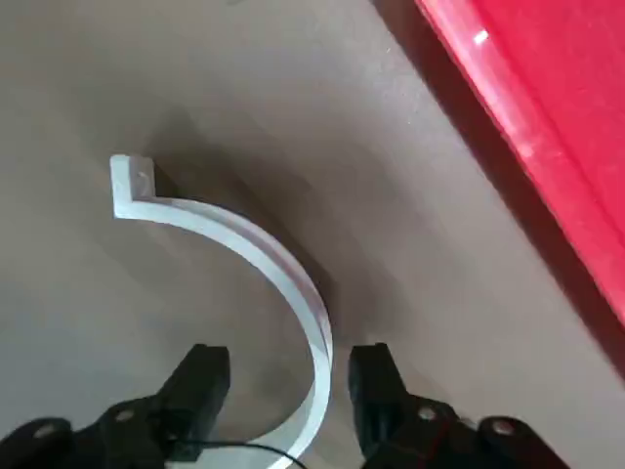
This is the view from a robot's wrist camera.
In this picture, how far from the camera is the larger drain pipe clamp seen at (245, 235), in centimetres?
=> 15.2 centimetres
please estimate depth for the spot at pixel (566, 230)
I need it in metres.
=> 0.134 metres
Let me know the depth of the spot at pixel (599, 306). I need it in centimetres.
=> 17.1 centimetres
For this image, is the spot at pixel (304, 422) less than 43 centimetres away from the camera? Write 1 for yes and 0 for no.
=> 1
